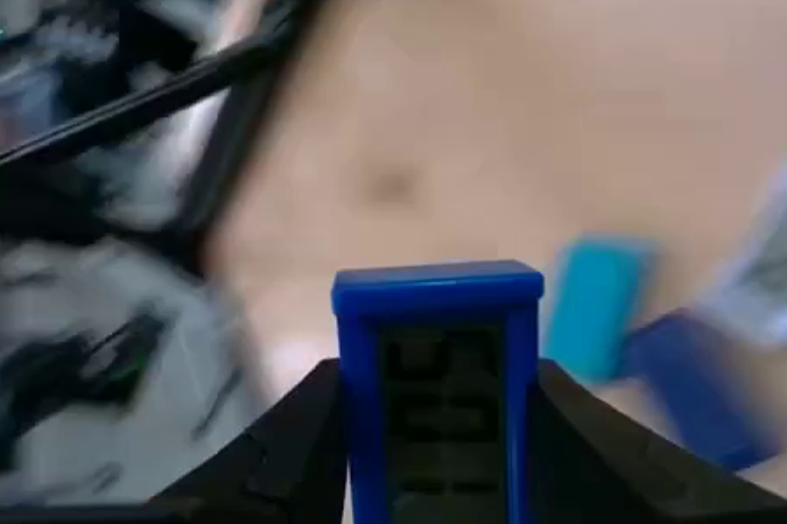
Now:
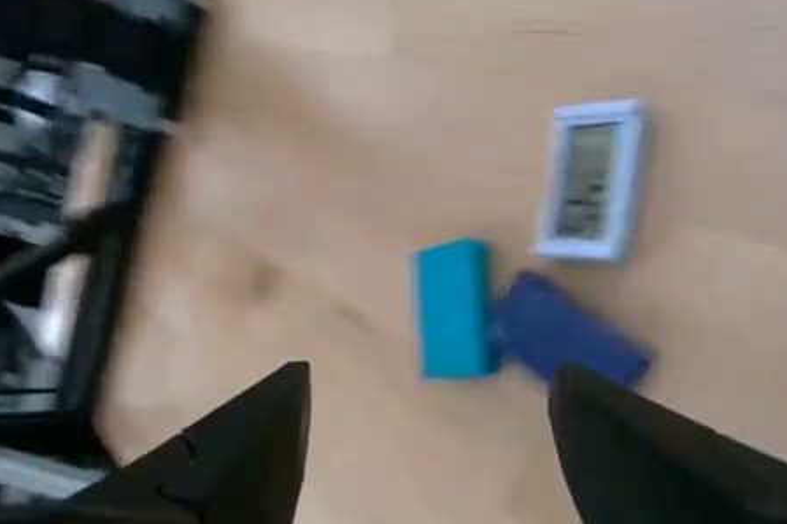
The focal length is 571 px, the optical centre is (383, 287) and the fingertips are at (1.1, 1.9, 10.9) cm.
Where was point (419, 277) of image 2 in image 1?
[564, 275]
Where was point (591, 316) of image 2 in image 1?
[728, 388]
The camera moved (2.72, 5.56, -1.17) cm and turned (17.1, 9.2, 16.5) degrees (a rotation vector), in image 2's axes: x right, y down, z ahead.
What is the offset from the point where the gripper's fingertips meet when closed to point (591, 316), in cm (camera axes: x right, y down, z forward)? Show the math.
Match in image 1: (728, 388)
Lens distortion: small
With the camera's turn undone = (728, 388) rotated by (-17.1, -9.2, -16.5) degrees = (671, 466)
Shift in y = 466 − 316 = 150 px
Pixels from centre = 466 − 287 = 179 px
Depth = (focal length × move down − pixels from centre × move ahead) / shift = (571 × 5.56 − 179 × (-1.17)) / 150 = (3174.76 − (-209.43)) / 150 = 3384.19 / 150 = 22.6 cm
Right of the camera = (x − centre x) × depth / focal length = (591 − 383) × 22.6 / 571 = 8.2 cm
Down from the camera = (y − centre y) × depth / focal length = (316 − 287) × 22.6 / 571 = 1.1 cm
From the fingertips = (right, down, depth) − fingertips = (8.2, 1.1, 22.6) − (1.1, 1.9, 10.9) = (7.1, -0.8, 11.7) cm
Would the fingertips close on that exact spot? no
